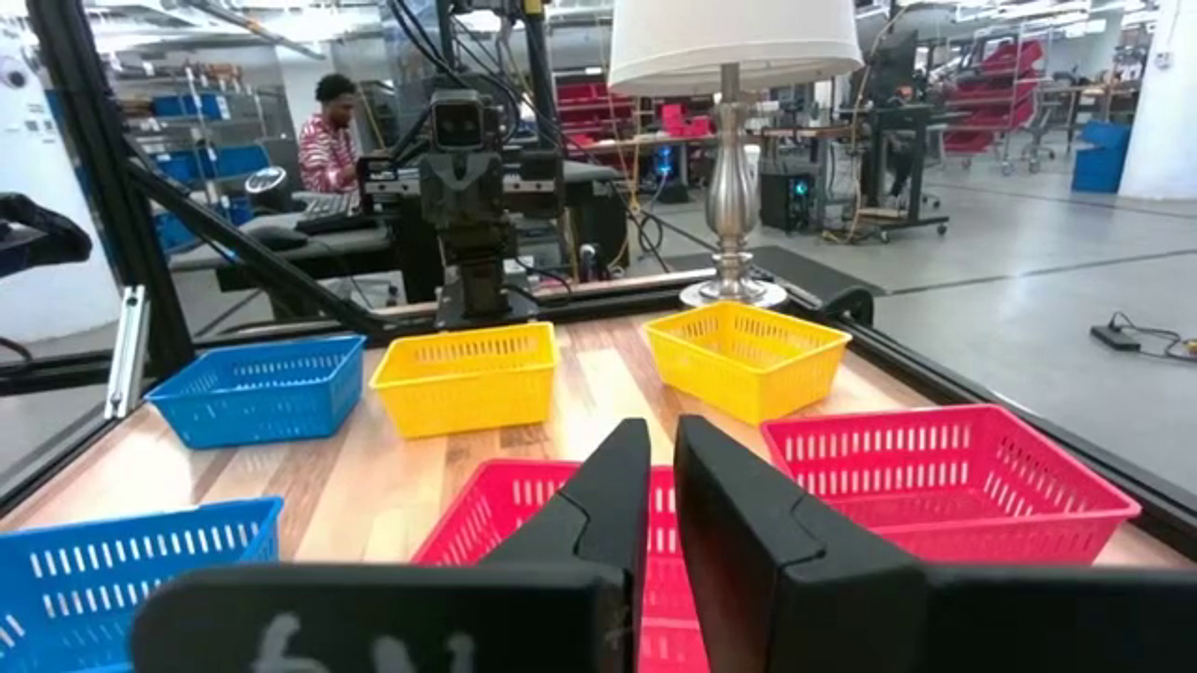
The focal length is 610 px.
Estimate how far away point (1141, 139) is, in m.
3.82
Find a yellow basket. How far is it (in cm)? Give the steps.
Pixel: (459, 382)
Opposite edges: (377, 392), (553, 370)
Size in pixels = sqrt((553 - 377)**2 + (392 - 370)**2) = 177 px
Physical size ~ 14.3 cm
Distance from the camera = focal length * physical size / size in pixels = 610 * 14.3 / 177 = 49.3 cm
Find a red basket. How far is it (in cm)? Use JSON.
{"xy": [945, 477], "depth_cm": 38.2}
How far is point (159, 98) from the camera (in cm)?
315.9
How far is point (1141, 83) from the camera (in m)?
3.77
